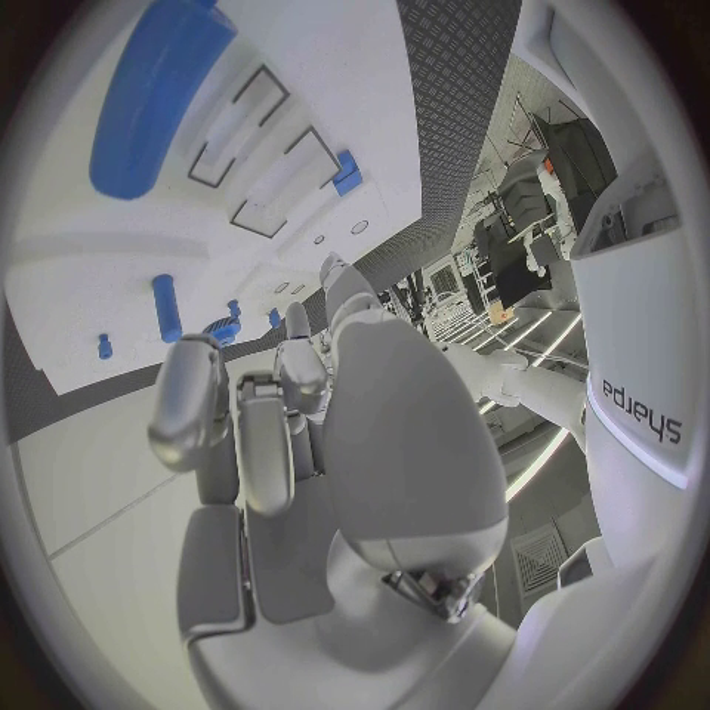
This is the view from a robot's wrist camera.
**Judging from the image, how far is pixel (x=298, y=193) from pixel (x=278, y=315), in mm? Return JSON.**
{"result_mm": 227}

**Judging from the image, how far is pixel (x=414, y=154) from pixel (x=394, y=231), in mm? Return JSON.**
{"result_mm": 129}

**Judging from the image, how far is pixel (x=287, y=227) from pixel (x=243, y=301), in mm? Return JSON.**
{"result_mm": 119}

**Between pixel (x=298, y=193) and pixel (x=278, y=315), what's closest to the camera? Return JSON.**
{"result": "pixel (x=298, y=193)"}

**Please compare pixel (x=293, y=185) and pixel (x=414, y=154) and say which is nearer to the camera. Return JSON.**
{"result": "pixel (x=293, y=185)"}

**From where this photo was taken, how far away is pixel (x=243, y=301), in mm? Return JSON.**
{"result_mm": 238}

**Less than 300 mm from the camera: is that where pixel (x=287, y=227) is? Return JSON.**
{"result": true}

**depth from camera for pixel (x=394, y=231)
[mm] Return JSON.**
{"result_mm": 272}

